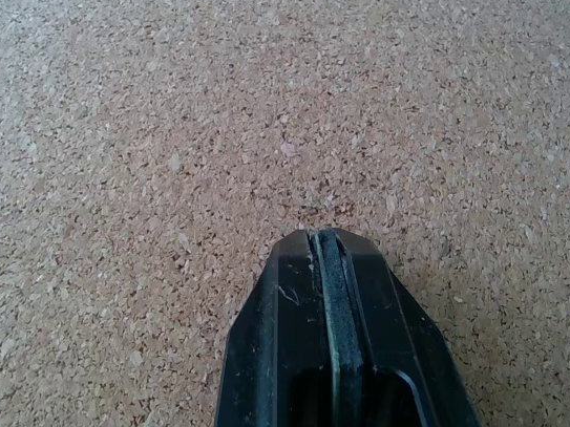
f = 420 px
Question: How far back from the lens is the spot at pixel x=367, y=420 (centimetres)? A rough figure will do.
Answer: About 6 cm

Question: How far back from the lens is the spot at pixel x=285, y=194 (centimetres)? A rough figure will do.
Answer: About 11 cm

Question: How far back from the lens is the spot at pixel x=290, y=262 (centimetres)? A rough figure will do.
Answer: About 8 cm

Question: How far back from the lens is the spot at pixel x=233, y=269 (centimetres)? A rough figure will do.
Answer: About 11 cm

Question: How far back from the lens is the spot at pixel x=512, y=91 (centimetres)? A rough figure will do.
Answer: About 12 cm

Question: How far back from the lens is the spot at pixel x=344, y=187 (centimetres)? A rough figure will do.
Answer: About 11 cm

